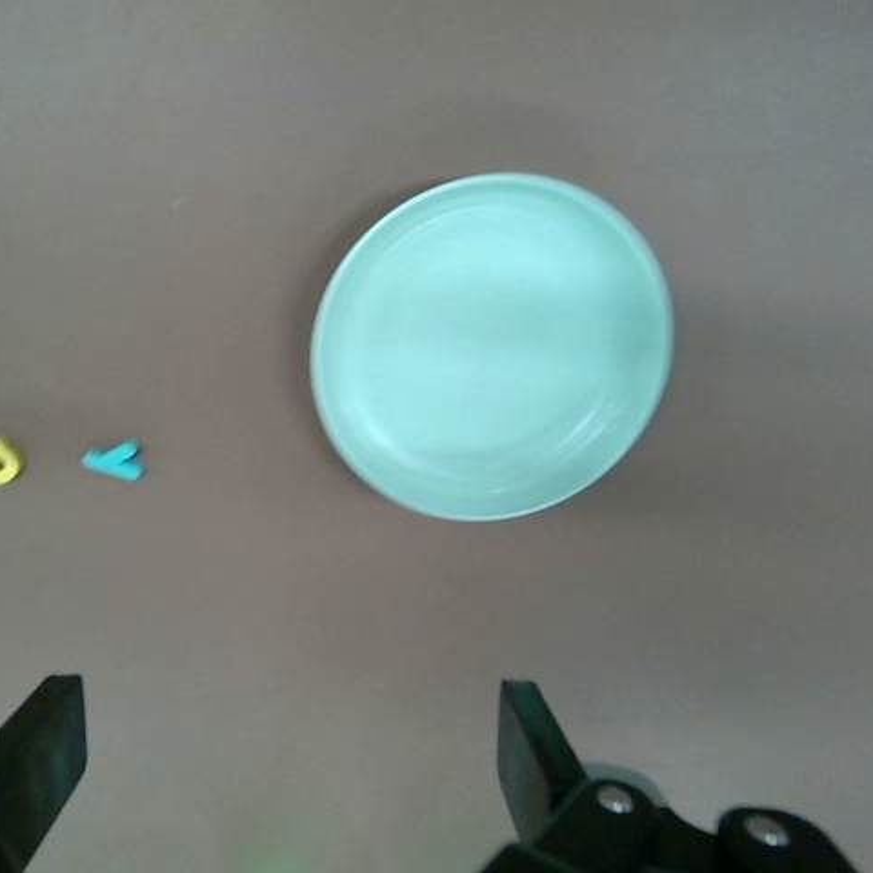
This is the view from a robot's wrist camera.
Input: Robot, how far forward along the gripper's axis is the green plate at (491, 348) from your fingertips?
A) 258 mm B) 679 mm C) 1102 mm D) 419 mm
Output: A)
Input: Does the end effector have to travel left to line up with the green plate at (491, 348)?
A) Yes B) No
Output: B)
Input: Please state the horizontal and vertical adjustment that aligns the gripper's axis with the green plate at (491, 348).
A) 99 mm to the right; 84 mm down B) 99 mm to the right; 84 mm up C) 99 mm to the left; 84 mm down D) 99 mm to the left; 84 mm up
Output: B)
